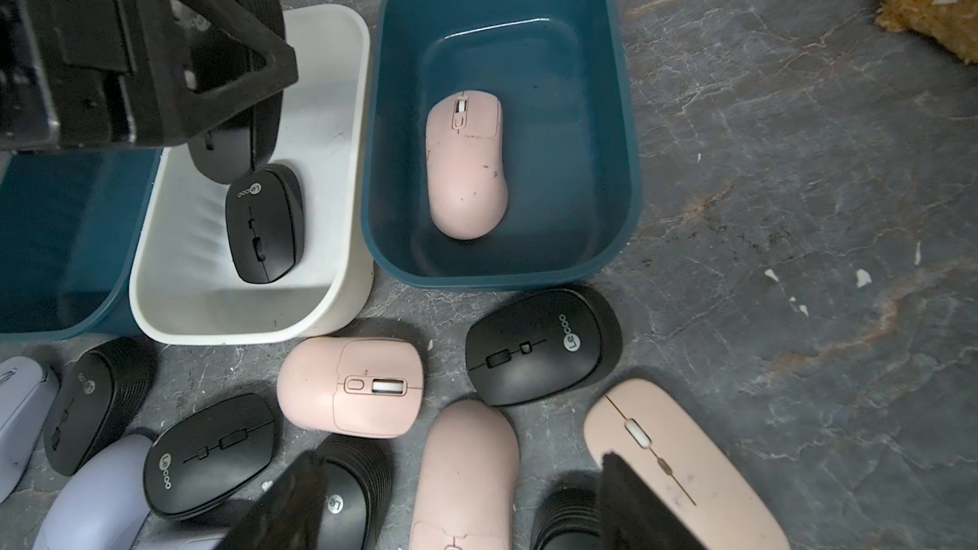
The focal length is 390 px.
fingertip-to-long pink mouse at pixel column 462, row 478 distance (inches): 6
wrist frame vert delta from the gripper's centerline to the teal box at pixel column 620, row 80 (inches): 3 up
